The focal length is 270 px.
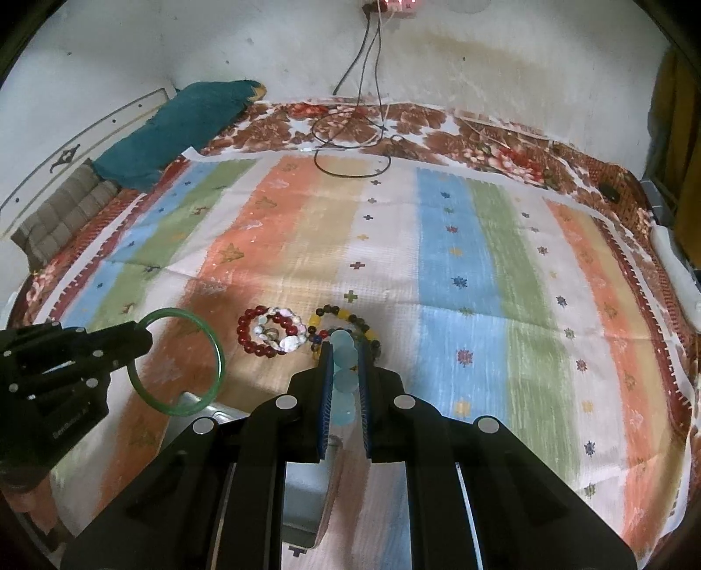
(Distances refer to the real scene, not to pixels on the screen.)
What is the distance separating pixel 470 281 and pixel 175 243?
480 mm

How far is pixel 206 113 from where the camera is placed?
25.79 inches

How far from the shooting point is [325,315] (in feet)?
1.030

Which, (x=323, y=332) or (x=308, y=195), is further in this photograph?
(x=308, y=195)

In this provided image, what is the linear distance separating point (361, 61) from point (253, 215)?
0.693 metres

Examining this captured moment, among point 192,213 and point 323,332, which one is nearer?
point 323,332

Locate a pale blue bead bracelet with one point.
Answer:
(344,364)

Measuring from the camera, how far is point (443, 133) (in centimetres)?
66.6

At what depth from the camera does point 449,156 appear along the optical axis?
1.999 feet

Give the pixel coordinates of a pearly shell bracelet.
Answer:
(285, 333)

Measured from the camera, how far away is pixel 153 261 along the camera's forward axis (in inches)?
14.52

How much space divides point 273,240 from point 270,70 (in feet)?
2.677

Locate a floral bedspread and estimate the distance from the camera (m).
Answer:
[482,145], 0.639 m

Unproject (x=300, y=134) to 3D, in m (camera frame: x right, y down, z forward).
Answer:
(-0.140, -0.432, 0.670)

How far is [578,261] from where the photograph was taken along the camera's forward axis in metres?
0.385

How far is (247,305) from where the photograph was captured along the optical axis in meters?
0.321

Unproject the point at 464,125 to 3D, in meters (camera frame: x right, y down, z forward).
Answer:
(0.356, -0.500, 0.671)

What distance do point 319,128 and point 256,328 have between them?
0.639 metres

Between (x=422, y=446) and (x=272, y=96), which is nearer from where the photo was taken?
(x=422, y=446)

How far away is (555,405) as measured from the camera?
0.226 m
